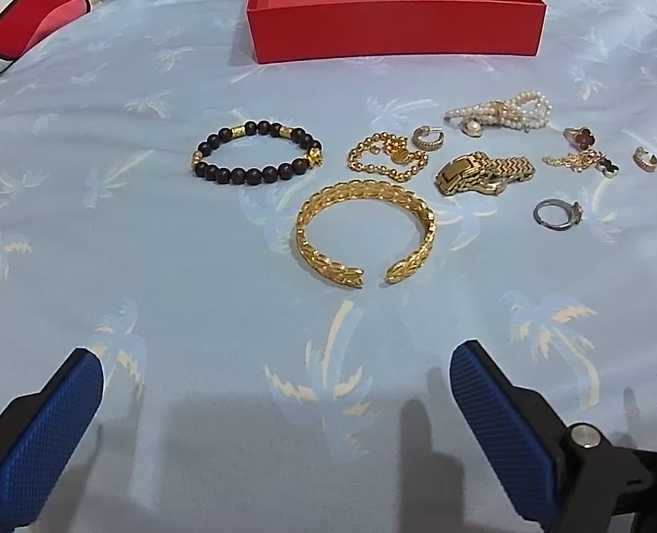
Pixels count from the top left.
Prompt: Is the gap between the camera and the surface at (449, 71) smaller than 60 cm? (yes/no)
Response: Yes.

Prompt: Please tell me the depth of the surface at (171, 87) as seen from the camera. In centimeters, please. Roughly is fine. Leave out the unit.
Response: 30

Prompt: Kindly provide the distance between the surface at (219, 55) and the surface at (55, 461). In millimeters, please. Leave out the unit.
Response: 344

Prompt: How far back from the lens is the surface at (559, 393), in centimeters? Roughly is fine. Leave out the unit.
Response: 13

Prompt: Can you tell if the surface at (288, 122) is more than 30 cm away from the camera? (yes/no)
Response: No.

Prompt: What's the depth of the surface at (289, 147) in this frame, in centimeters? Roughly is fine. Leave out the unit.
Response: 23

